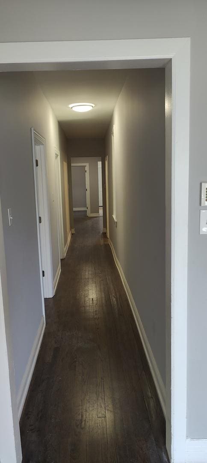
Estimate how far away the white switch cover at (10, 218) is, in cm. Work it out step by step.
Edge pixels: (9, 208), (10, 226)
Actual size: about 11.0 cm
Size in the image = sqrt((10 - 9)^2 + (226 - 208)^2) = 18 px
Focal length: about 330 px
Distance = focal length * actual size / size in the image = 330 * 11.0 / 18 = 201.7 cm
